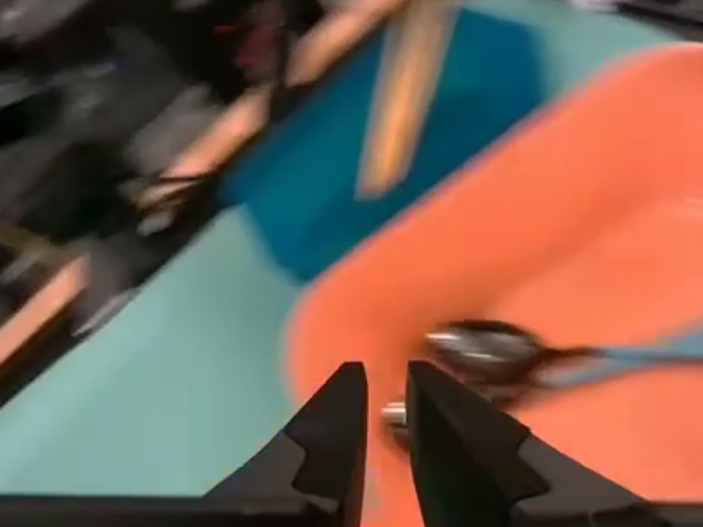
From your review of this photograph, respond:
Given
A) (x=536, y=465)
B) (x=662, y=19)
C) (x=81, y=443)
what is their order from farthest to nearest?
1. (x=81, y=443)
2. (x=662, y=19)
3. (x=536, y=465)

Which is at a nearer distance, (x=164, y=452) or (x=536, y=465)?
(x=536, y=465)

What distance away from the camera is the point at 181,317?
0.425 m

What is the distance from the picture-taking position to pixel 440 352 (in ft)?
0.874

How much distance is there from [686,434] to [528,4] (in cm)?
33.3

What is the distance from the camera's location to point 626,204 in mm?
269

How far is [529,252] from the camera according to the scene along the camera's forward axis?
275 mm

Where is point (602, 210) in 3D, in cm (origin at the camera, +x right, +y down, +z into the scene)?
(11.9, -2.5, 27.0)

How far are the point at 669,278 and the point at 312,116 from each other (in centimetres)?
23.2

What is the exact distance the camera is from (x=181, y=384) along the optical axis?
1.261 ft

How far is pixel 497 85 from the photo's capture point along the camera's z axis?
353 millimetres

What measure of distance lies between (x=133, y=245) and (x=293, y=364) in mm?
292

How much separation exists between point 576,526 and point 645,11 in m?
0.404

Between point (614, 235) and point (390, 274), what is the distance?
0.110 meters

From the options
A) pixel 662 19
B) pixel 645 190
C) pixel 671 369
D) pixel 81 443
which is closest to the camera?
pixel 671 369

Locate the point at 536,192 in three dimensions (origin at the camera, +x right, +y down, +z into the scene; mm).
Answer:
(83, -32, 254)

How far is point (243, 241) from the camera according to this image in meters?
0.438

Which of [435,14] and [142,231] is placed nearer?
[435,14]

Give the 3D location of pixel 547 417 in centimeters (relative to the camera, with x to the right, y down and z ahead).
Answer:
(8.8, 6.9, 25.0)

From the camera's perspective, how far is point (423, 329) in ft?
0.920

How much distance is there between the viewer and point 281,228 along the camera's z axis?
0.382m

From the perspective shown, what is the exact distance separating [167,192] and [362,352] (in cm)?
29.4

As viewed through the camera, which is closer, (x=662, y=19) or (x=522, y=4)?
(x=662, y=19)
